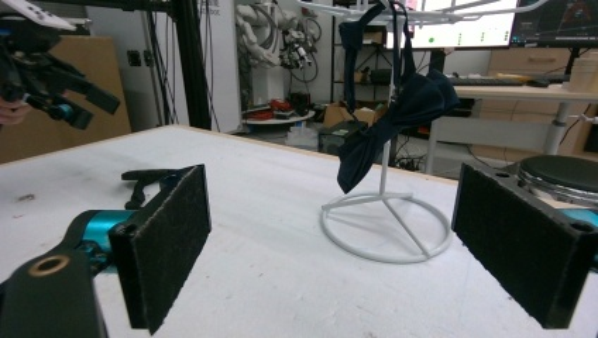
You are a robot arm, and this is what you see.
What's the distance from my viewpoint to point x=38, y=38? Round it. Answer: 0.3 m
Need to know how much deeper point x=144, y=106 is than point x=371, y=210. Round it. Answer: 1.9 m
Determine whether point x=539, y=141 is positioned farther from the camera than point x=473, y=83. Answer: yes
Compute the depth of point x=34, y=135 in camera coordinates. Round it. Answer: 1.6 m
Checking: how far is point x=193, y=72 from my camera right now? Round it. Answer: 1.4 m
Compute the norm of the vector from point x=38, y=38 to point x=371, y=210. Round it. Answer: 0.4 m
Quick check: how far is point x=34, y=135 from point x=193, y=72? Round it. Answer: 0.9 m
